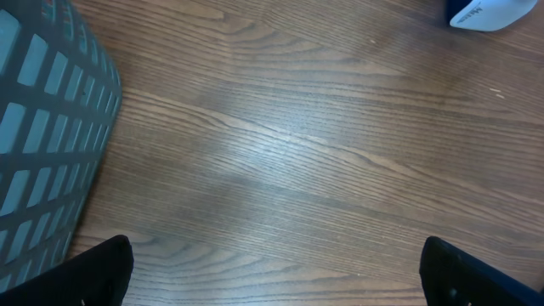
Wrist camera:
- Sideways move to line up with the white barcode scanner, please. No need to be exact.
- 0.28 metres right
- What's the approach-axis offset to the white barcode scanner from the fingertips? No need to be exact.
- 0.34 metres
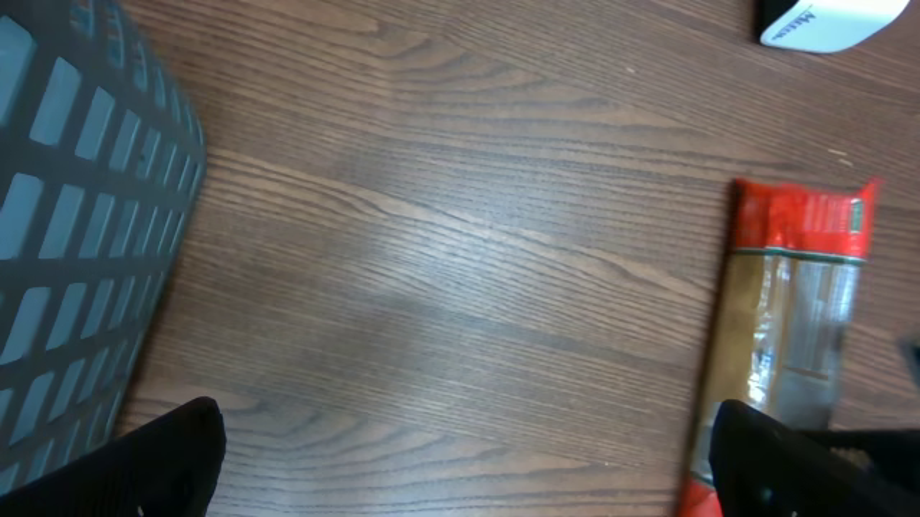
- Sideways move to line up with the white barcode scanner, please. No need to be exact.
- 0.28 metres right
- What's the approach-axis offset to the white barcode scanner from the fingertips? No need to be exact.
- 0.34 metres
